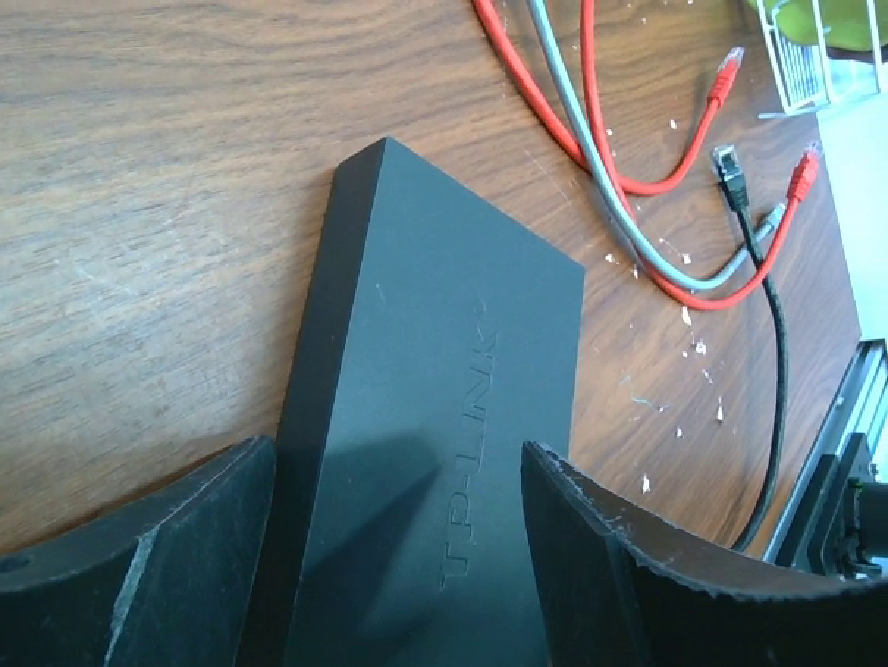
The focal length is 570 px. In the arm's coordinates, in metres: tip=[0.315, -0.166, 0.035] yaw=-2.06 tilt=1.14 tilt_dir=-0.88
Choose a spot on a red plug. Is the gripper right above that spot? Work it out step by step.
Red plug: pixel (730, 66)
Where the gripper would land: (396, 451)
Error right in the picture ≈ 0.274 m
Error up in the picture ≈ 0.243 m
Picture right, in the arm's axes = (cos(yaw), sin(yaw)) = (cos(-2.06), sin(-2.06)) = (-0.470, -0.883)
Picture up, in the arm's axes = (-sin(yaw), cos(yaw)) = (0.883, -0.470)
Move = error right × picture right + error up × picture up = 0.274 × (-0.470, -0.883) + 0.243 × (0.883, -0.470) = (0.086, -0.356) m
Target = tip + move = (0.315, -0.166) + (0.086, -0.356) = (0.401, -0.522) m
Length of the move = √(0.086² + (-0.356)²) = 0.366 m
Lined up (within 0.02 m)? 0.366 ≥ 0.02, so no
